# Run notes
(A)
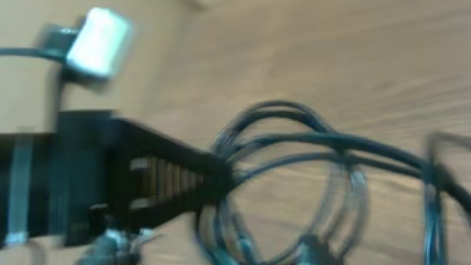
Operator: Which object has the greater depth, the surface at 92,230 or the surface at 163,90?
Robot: surface at 163,90
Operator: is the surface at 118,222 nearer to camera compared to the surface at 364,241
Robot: Yes
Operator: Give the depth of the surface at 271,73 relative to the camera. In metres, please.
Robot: 0.792
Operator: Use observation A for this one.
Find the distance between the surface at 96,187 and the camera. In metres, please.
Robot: 0.237
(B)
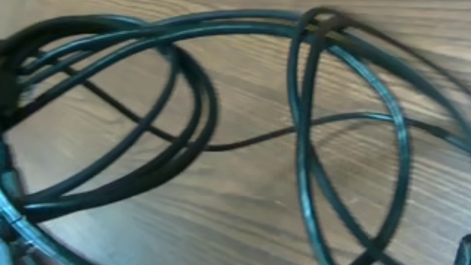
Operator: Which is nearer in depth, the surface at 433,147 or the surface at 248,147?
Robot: surface at 433,147
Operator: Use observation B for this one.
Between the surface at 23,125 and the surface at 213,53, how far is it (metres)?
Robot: 0.409
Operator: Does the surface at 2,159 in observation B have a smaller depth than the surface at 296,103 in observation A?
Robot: Yes
